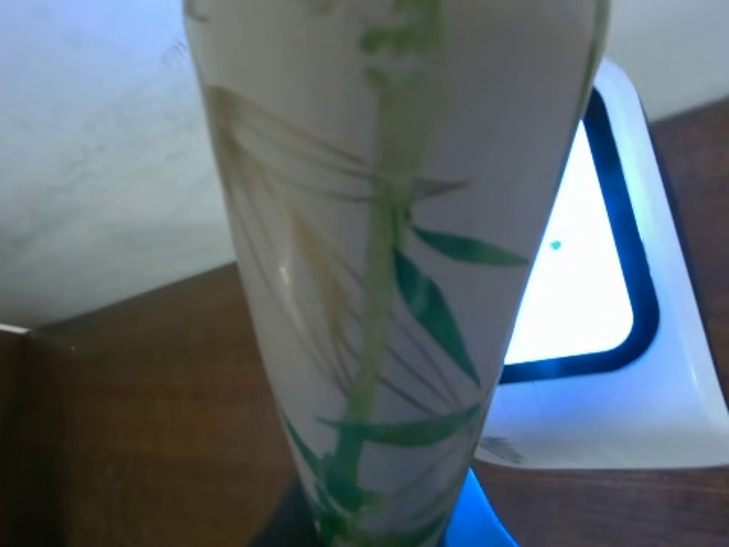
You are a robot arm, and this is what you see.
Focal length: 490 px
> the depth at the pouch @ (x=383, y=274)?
5.8 centimetres
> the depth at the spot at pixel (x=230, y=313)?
37.5 centimetres
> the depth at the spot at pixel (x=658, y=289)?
12.3 centimetres
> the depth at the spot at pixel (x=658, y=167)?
12.7 centimetres
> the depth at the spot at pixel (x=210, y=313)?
39.4 centimetres
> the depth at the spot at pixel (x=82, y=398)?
50.5 centimetres
